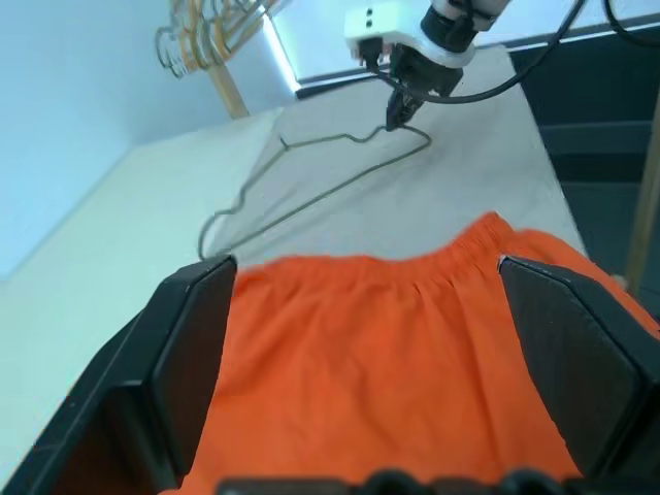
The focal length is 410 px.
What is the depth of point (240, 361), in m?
0.326
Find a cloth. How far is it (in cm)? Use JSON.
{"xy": [365, 365], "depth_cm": 28.3}
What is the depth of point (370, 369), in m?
0.280
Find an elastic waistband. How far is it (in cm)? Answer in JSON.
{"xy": [489, 234], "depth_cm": 32.3}
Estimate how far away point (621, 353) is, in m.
0.063
